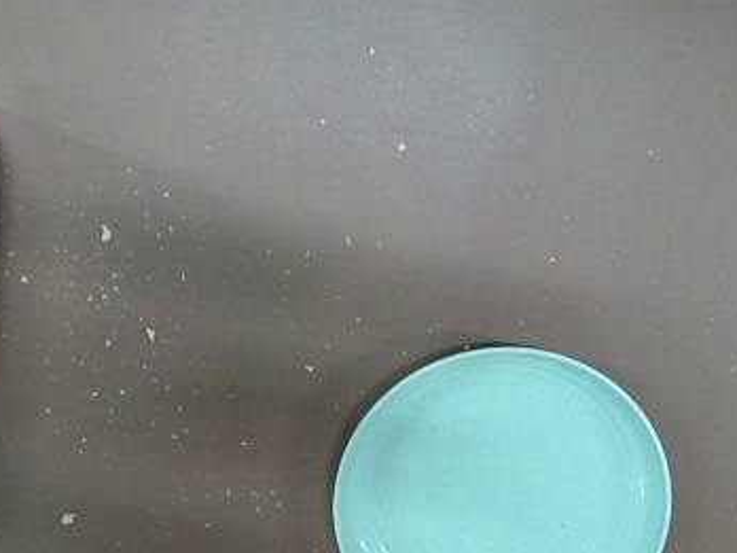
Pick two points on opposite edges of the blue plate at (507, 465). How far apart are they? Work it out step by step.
Actual span ≈ 20.0 cm
Opposite edges: (336, 537), (665, 463)
Apparent span = √((665 - 336)² + (537 - 463)²) = 337 px
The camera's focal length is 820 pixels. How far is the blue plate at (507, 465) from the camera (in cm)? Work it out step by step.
Distance from the camera = focal length · actual span / apparent span = 820 · 20.0 / 337 = 48.7 cm
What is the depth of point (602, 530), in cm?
50.4
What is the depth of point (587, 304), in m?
0.486
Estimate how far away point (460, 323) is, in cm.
49.1
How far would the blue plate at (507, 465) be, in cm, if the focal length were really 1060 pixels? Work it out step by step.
Distance from the camera = focal length · actual span / apparent span = 1060 · 20.0 / 337 = 62.9 cm
